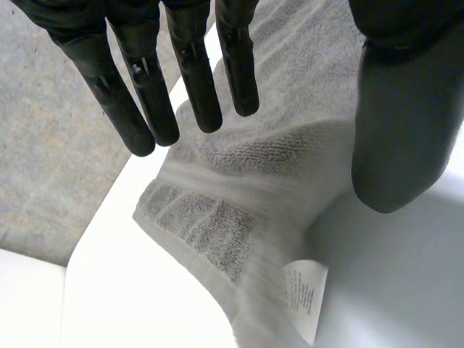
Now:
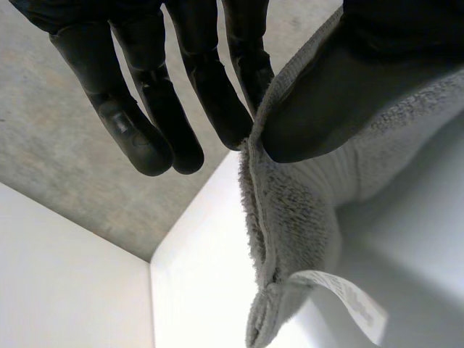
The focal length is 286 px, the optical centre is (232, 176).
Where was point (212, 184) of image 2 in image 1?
[130, 166]
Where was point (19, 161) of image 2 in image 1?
out of view
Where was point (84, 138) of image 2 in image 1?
out of view
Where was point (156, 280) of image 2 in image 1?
[70, 288]
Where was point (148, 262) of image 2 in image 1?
[64, 267]
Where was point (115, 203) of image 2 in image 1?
[8, 202]
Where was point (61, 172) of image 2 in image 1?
out of view
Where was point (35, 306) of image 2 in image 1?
out of view
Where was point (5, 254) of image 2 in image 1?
out of view
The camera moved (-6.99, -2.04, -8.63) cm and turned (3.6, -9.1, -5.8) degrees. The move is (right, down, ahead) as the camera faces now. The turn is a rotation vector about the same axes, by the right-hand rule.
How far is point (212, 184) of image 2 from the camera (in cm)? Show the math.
In image 1: (130, 166)
Lens distortion: small
With the camera's turn undone = (130, 166) rotated by (-3.6, 9.1, 5.8) degrees = (179, 176)
Disparity in x = 179 - 212 = -33 px
Pixels from centre = 179 - 232 = -53 px
Depth = (focal length * move right - pixels from centre * move ahead) / disparity = (286 * (-6.99) - (-53) * (-8.63)) / (-33) = (-1999.14 - 457.39) / (-33) = -2456.53 / (-33) = 74.4 cm
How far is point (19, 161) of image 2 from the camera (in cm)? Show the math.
In image 1: out of view, so can't triangulate
Depth by eye: about 64.9 cm
